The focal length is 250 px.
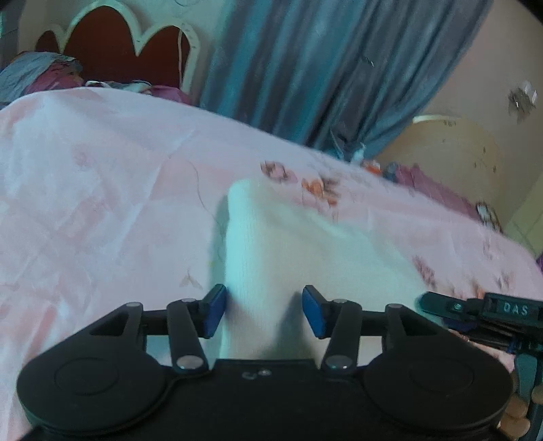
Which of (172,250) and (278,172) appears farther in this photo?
(278,172)

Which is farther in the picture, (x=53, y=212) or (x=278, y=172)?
(x=278, y=172)

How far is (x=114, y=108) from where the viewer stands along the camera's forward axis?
12.56 inches

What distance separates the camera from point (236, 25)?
1030 mm

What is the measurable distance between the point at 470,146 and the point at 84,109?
87.21 inches

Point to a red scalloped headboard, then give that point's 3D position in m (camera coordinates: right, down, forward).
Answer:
(115, 51), at (-0.931, -1.112, 1.060)

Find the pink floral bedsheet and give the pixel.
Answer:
[102, 190]

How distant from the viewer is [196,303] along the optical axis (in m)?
0.110

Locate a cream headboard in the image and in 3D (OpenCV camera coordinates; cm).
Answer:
[451, 153], at (140.4, -58.2, 145.8)

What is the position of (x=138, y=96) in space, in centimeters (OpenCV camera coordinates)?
(-24.8, -26.2, 39.7)

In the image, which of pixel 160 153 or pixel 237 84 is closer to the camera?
pixel 160 153

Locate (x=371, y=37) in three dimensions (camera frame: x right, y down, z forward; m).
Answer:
(0.587, -1.071, 1.004)

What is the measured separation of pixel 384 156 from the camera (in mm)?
1544

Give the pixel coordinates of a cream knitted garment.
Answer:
(272, 251)

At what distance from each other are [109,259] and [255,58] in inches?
54.08

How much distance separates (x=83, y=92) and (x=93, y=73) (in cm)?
138.4

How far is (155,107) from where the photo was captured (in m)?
0.379

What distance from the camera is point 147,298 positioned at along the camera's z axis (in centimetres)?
16.5

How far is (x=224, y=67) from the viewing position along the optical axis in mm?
1194

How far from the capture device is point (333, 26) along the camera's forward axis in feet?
3.308

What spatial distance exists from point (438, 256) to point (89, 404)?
1.521 ft
